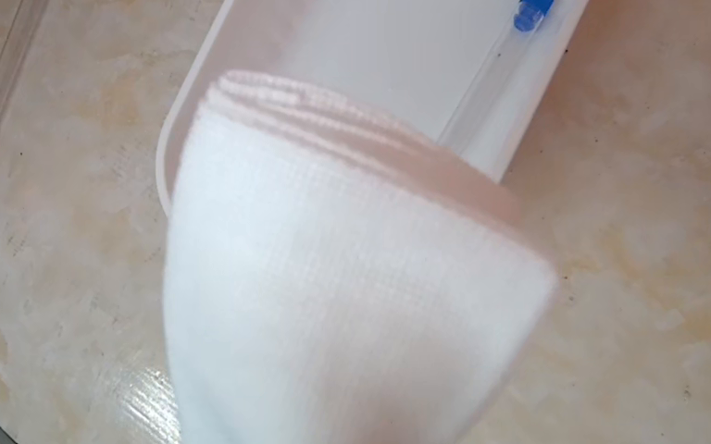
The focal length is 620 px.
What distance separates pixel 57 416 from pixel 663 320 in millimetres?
340

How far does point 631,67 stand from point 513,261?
0.936 ft

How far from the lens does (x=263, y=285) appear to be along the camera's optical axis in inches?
3.26

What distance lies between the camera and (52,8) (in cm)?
42.6

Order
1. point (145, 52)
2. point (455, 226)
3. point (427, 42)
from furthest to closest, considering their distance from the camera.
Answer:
1. point (145, 52)
2. point (427, 42)
3. point (455, 226)

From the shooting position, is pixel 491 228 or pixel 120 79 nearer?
pixel 491 228

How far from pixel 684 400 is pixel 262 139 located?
285mm

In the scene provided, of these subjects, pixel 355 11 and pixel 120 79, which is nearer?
pixel 355 11

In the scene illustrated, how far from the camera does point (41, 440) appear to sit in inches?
14.64

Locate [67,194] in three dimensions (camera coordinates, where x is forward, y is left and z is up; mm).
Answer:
(398, 194, 18)

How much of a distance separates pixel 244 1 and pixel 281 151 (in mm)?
268

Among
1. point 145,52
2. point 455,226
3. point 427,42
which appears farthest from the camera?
point 145,52

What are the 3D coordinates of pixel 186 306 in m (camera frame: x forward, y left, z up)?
(0.087, 0.024, -0.011)

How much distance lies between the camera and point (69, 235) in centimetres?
39.2

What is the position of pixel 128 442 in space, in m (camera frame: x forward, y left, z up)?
(0.359, 0.135, -0.120)

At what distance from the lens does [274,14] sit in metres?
0.354

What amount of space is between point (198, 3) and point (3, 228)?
196 millimetres

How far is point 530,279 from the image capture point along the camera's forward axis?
0.276 ft

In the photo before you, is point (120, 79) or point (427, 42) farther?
point (120, 79)

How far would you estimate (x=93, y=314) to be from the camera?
378mm

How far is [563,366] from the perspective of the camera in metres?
0.316

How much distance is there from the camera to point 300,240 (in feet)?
0.268
